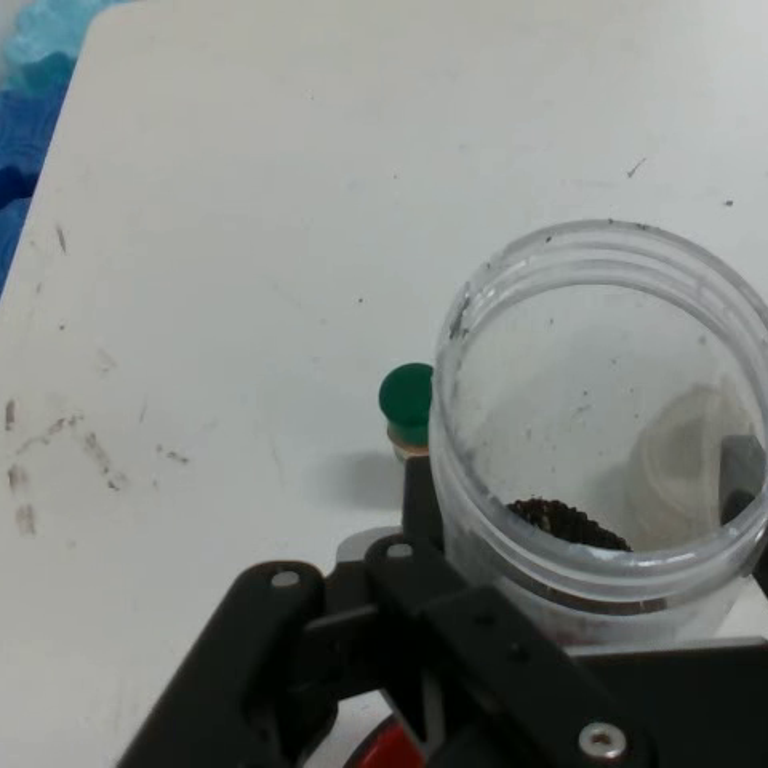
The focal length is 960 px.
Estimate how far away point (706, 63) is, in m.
0.739
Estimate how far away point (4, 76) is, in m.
0.956
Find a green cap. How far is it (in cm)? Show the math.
Pixel: (405, 391)
Endpoints: (402, 441), (407, 363)
Span in the image = sqrt((407 - 402)^2 + (441 - 363)^2) = 78 px
True span: about 3.9 cm
Depth = focal length * true span / span in the image = 960 * 3.9 / 78 = 48.0 cm
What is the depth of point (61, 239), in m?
0.706
